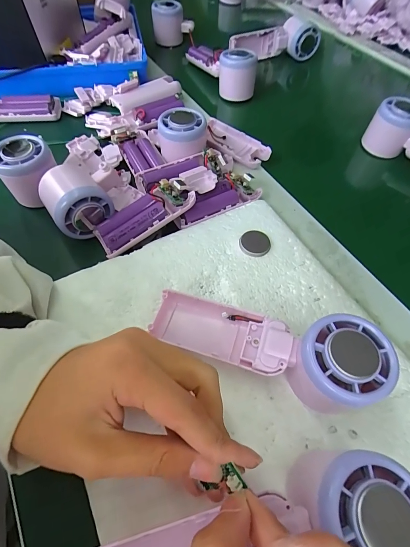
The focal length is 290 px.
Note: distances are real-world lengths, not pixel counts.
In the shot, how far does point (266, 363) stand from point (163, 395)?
0.273 feet

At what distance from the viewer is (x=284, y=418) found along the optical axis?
0.683ft

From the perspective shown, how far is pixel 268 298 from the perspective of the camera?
25.8cm

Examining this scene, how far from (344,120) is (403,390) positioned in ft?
2.66

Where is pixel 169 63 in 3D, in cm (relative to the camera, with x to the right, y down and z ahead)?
(-7.4, -43.3, 59.7)

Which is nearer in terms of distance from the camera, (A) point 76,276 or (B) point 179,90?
(A) point 76,276

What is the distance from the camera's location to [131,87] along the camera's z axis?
0.41m

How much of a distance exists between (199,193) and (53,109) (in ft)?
0.86

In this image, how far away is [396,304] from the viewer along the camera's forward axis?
26.9cm

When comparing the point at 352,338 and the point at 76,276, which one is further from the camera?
the point at 76,276

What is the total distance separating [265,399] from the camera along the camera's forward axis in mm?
214

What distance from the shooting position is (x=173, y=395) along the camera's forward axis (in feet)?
0.47

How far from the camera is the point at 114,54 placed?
1.455 ft

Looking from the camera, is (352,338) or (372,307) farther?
(372,307)

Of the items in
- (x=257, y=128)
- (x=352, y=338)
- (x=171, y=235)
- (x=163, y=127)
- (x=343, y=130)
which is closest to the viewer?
(x=352, y=338)

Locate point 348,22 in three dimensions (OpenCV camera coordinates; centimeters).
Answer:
(30.0, -52.5, 60.7)

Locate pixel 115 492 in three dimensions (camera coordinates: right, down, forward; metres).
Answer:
(-0.057, 0.139, 0.184)

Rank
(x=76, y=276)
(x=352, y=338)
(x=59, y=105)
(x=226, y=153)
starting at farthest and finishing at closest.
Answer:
1. (x=59, y=105)
2. (x=226, y=153)
3. (x=76, y=276)
4. (x=352, y=338)

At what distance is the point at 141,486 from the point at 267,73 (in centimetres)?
66.1

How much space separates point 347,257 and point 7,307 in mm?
300

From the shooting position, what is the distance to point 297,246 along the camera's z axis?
0.945 ft

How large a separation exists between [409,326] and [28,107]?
20.23 inches

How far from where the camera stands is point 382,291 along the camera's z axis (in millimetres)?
275
